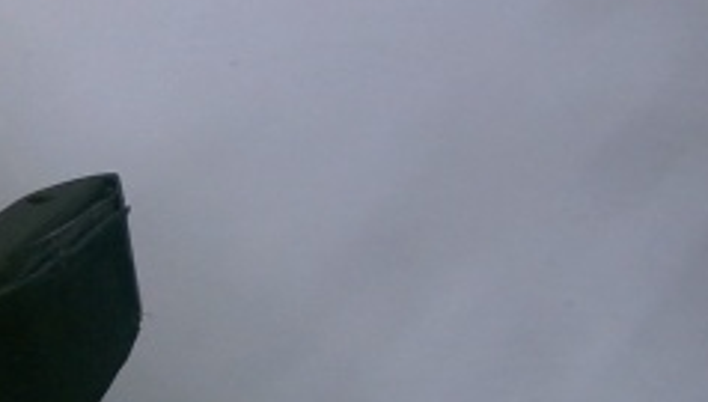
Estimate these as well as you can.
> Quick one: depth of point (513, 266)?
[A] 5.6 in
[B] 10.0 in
[B]
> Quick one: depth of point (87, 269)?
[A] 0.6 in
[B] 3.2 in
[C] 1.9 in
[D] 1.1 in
[B]
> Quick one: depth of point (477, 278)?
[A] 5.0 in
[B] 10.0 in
[B]
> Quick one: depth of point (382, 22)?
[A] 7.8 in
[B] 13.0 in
[B]
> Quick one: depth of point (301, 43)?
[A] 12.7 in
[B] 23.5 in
[A]
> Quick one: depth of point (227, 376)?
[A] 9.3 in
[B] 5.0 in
[A]
